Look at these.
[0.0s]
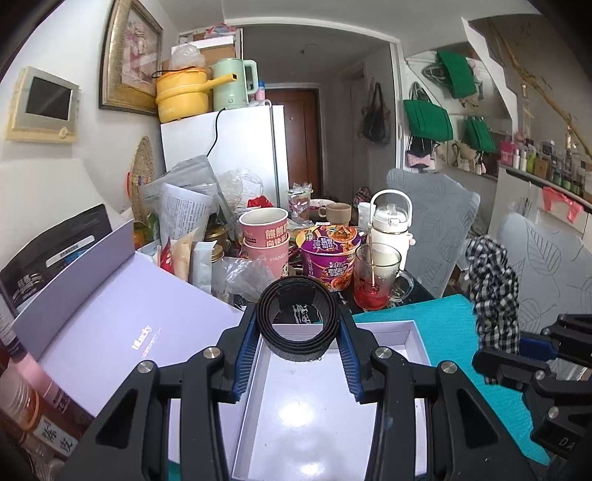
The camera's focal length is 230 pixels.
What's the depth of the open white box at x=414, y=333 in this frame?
approx. 0.278 m
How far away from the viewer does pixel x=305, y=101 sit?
approx. 3.219 m
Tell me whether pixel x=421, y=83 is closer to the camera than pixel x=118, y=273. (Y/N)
N
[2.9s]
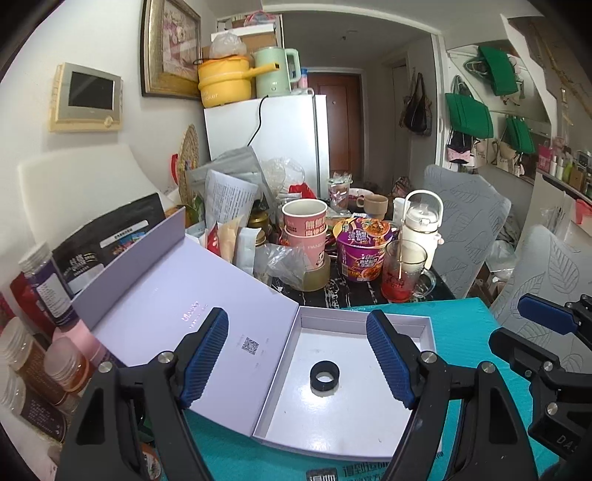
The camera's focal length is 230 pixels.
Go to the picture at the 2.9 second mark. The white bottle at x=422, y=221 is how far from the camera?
approx. 0.419 m
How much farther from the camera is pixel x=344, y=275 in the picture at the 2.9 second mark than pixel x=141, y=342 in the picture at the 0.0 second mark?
0.324 m
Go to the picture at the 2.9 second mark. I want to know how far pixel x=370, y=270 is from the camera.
approx. 0.475 m
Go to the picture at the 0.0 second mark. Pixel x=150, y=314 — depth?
approx. 0.221 m
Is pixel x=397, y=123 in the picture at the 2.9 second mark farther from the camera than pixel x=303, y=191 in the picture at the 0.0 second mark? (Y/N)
Y
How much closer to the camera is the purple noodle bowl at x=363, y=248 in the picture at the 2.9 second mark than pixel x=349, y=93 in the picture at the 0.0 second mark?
2.033 m
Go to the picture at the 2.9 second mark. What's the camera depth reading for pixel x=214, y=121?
approx. 0.792 m
